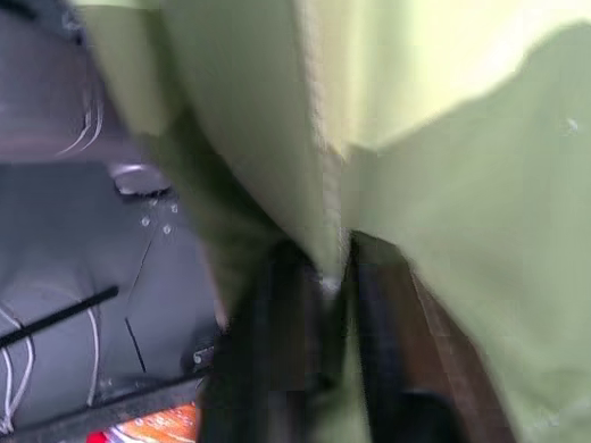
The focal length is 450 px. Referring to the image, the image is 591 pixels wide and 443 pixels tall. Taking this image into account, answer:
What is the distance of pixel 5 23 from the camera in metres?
0.248

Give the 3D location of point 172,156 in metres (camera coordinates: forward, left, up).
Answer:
(0.090, 0.025, 0.013)

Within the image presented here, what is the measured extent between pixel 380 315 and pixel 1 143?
0.258m

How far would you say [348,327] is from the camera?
0.081 meters

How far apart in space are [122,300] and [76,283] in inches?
3.24

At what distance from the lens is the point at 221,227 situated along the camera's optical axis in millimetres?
88

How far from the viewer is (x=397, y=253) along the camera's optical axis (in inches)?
3.22

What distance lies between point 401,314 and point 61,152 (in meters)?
0.283

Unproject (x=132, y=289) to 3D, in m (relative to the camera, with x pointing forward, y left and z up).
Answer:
(0.784, 0.284, -0.117)

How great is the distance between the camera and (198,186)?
0.089 m

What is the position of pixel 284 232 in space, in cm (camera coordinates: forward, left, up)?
(8.2, 0.2, -0.2)

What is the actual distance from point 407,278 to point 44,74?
0.272m

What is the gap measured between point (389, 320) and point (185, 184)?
47 millimetres

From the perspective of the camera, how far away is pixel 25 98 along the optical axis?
253mm

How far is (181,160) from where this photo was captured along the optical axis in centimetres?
9.0

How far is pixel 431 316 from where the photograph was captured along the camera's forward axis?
70 millimetres

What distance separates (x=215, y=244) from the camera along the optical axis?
0.089 metres

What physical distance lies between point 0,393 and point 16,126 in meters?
0.745
